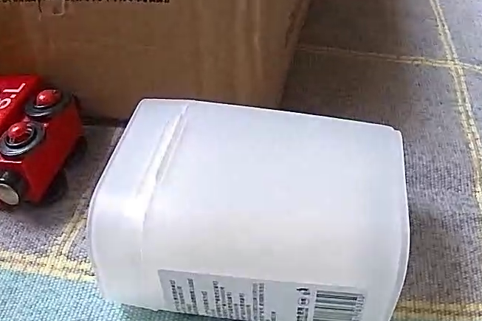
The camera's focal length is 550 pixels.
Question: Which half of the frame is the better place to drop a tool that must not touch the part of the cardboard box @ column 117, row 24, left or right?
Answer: right

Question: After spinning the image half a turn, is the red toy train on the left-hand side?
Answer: no

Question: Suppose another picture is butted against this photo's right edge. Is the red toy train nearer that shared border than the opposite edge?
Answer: no

